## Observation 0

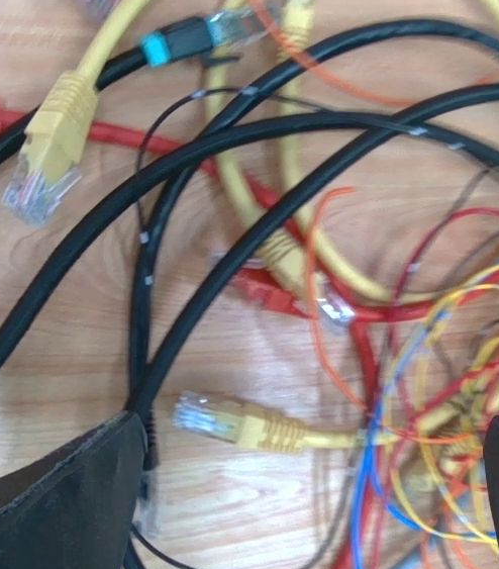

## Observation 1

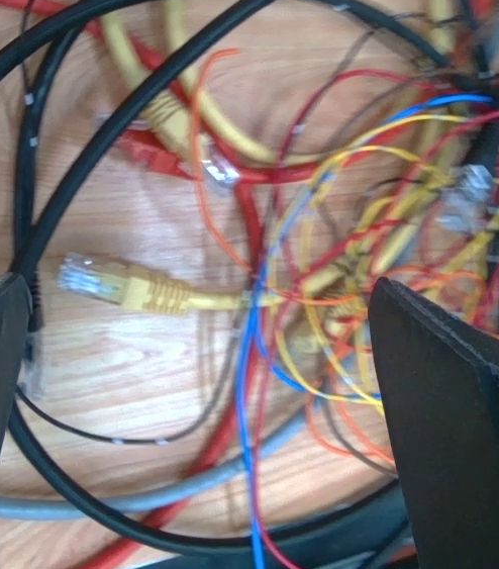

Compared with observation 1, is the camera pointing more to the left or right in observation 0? left
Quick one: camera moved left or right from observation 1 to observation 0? left
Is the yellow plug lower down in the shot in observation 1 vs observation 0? no
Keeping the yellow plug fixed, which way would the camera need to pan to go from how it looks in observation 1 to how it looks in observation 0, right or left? left
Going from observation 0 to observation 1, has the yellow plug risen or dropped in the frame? risen
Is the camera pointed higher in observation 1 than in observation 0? no
